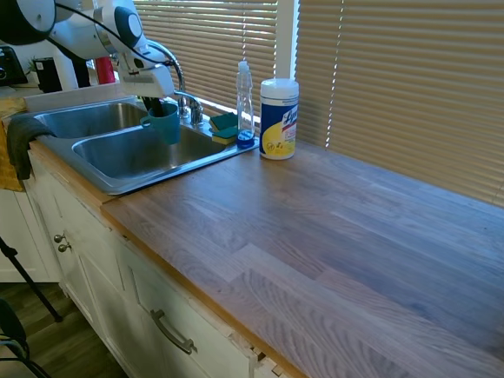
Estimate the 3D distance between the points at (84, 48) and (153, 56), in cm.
15.6
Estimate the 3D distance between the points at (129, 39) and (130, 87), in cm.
21.3
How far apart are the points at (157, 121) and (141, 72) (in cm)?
14.9
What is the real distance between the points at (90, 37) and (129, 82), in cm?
20.7
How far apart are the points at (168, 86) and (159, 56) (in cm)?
7.3
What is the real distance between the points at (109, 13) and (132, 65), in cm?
14.2
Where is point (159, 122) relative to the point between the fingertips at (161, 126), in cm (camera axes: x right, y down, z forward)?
0.0, -0.5, -2.0
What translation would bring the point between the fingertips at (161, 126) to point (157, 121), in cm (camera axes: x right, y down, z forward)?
-0.4, -0.9, -2.3
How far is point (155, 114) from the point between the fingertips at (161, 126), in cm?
4.4
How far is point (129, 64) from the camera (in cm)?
86.1
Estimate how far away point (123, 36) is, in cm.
74.8
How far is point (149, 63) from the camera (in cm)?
83.5
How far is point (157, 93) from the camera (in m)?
0.891
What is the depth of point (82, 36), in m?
0.742
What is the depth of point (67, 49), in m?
0.749
